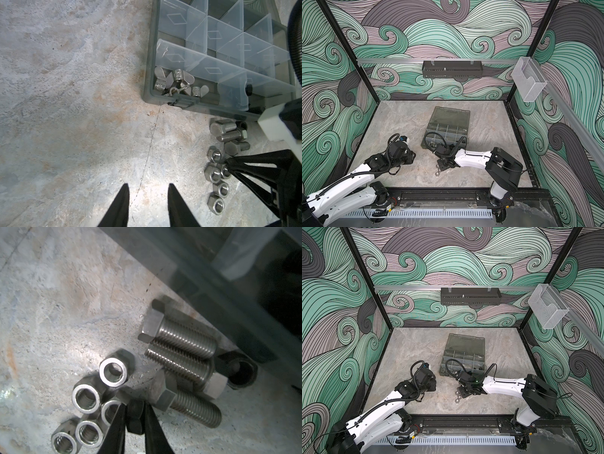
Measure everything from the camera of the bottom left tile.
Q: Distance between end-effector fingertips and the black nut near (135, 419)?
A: 0.4in
